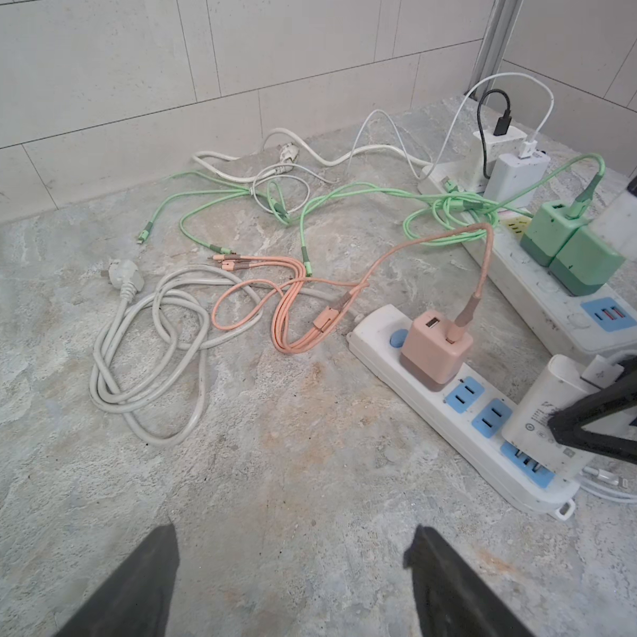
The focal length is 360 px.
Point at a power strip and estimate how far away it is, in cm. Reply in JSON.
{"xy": [470, 410], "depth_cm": 26.9}
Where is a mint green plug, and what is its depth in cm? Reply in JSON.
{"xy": [586, 261], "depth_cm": 32.0}
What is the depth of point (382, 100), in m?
0.634
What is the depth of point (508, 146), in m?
0.397
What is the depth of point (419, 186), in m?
0.483
